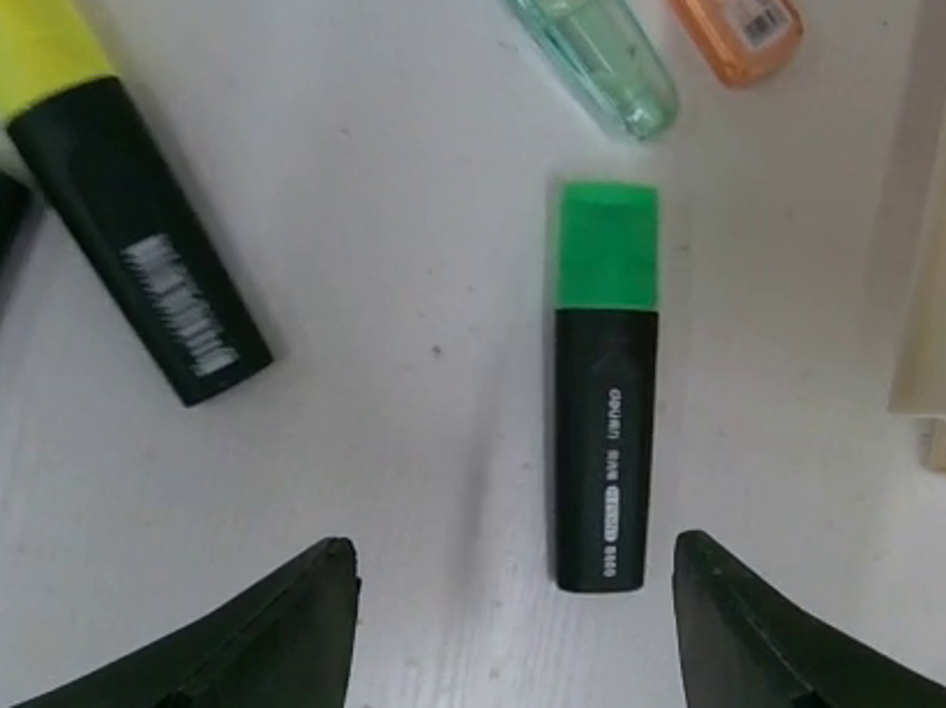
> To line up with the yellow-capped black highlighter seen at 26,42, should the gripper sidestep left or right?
left
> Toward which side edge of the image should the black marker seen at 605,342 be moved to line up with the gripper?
left
